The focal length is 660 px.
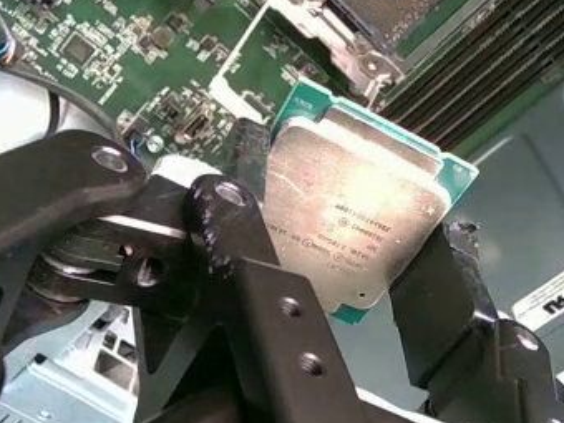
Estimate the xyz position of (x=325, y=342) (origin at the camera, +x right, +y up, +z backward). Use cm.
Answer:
(0.6, -1.7, -8.4)

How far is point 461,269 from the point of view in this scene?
130 millimetres

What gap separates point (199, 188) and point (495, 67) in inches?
8.29

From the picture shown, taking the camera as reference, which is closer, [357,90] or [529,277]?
[529,277]

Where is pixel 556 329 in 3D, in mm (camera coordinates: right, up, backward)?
(89, -38, -209)

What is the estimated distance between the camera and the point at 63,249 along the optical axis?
4.23 inches

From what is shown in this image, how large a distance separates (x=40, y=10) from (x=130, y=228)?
0.689 ft

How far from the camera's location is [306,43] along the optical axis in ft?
0.94

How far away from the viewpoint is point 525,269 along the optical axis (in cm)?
23.9

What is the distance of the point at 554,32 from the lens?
279 mm

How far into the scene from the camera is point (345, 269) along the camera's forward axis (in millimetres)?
153

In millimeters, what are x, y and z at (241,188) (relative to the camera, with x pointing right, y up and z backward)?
(-7, 4, -120)

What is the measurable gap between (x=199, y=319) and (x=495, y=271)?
180mm

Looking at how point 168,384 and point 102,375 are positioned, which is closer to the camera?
point 168,384

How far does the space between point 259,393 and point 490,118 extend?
0.26 metres

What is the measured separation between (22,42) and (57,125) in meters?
0.04

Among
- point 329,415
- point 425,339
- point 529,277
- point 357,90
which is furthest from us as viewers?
point 357,90

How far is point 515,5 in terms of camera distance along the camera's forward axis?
0.27 meters

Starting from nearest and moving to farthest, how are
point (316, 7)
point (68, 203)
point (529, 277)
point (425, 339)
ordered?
point (68, 203) → point (425, 339) → point (529, 277) → point (316, 7)

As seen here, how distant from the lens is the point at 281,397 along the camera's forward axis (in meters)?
0.07

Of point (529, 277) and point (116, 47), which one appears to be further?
point (116, 47)

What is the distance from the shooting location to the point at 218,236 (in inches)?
4.11
